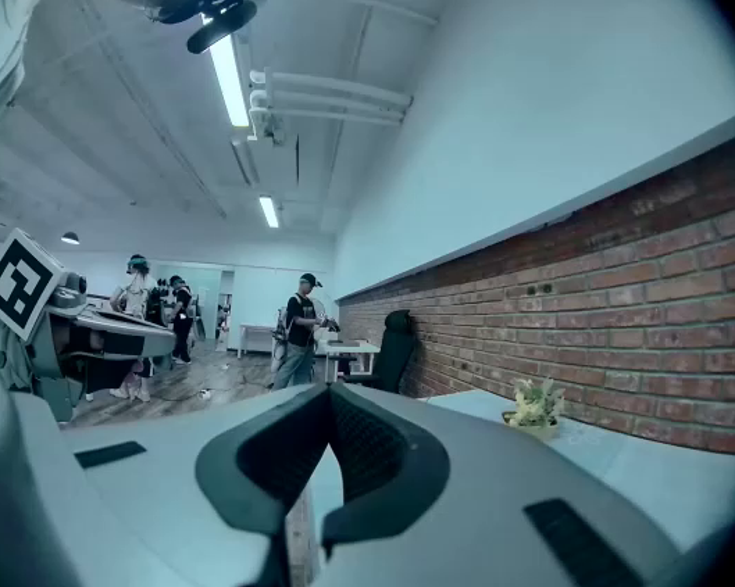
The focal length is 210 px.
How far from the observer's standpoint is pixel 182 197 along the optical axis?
10.043 ft

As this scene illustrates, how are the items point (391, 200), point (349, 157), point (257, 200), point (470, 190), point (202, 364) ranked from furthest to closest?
point (257, 200) → point (202, 364) → point (349, 157) → point (391, 200) → point (470, 190)

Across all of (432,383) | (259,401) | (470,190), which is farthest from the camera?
(432,383)

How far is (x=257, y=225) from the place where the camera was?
4360 millimetres

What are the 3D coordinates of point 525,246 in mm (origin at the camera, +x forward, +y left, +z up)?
(765, -654, 181)

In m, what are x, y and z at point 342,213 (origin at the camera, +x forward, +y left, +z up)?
(4.086, 0.489, 1.656)

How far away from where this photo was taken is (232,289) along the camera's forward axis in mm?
4176

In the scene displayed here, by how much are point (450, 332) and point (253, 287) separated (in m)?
4.422

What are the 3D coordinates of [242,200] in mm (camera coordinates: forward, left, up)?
(3478, 2467, 1871)

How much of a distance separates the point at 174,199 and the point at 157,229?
40.85 inches

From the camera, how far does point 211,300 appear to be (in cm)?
406.6

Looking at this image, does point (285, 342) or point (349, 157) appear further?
point (349, 157)

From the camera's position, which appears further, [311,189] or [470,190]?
[311,189]

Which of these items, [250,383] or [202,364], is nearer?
[250,383]

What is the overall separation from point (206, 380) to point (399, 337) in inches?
110.47

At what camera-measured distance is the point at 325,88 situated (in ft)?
4.151

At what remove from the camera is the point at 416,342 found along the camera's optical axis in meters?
1.414

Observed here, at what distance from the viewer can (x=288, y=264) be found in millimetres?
4600

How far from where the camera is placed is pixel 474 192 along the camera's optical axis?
2.822 feet

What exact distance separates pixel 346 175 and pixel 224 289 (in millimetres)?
3729

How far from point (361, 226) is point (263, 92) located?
77.09 inches

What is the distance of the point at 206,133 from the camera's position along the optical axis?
1.764 metres

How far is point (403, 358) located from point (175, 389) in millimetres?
2787
